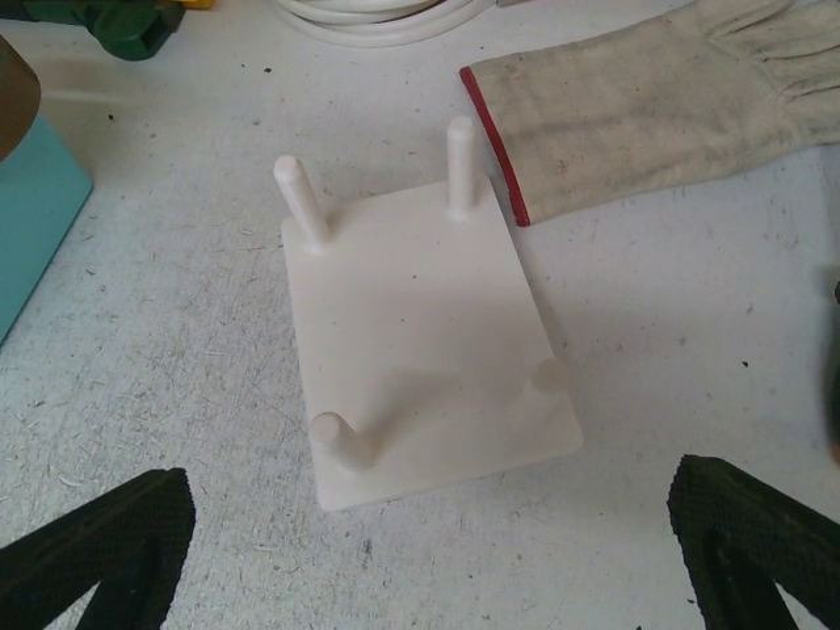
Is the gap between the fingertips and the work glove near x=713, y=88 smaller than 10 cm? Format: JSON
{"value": false}

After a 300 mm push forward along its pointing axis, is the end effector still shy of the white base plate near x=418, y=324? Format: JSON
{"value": false}

